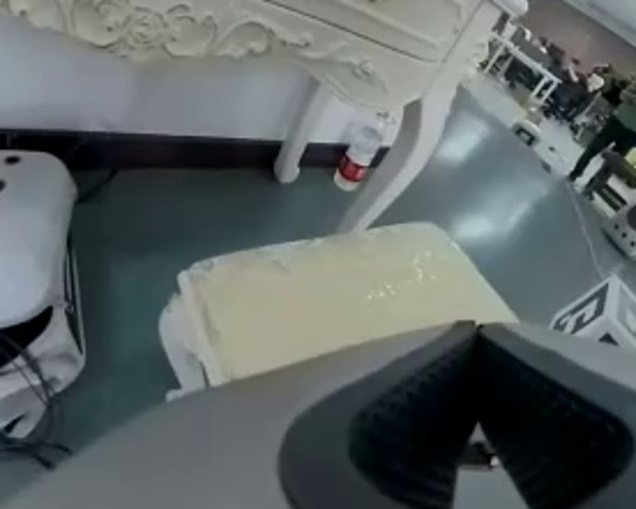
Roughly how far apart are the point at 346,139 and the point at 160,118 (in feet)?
1.858

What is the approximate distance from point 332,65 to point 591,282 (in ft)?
5.375

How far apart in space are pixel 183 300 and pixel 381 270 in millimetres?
197

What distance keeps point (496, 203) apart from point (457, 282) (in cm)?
132.9

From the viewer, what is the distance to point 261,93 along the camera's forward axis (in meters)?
0.882

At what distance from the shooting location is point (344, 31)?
13.62 inches

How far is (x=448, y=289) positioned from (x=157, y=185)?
0.773 meters

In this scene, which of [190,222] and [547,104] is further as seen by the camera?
[547,104]

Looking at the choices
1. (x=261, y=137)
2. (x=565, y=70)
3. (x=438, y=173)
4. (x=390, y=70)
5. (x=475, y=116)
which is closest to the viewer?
(x=390, y=70)

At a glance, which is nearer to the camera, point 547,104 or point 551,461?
point 551,461

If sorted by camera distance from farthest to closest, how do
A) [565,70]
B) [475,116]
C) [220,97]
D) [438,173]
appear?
[565,70], [475,116], [438,173], [220,97]

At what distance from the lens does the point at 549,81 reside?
4.154 m

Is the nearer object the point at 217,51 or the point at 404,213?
the point at 217,51

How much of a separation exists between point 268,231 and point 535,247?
1.175 m

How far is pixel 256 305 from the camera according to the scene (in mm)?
324

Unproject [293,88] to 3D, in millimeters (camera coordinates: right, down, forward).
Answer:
(-88, -432, 906)

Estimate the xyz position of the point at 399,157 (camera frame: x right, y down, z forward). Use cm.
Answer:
(14.1, -17.4, 61.3)

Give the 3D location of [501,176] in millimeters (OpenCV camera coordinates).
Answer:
(1026, -425, 1774)

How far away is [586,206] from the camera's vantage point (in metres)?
1.912

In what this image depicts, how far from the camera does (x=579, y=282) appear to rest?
1315 millimetres

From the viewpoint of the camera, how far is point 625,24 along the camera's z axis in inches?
115.45

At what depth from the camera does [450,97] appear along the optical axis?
0.517 metres

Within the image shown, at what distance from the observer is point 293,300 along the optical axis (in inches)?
13.29
